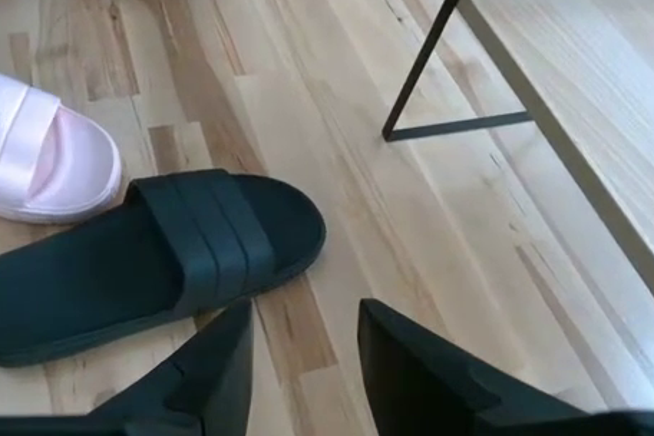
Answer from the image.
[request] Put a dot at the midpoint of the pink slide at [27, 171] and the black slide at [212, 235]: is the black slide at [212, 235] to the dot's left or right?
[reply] right
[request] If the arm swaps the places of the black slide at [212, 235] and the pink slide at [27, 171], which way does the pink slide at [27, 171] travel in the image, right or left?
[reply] right
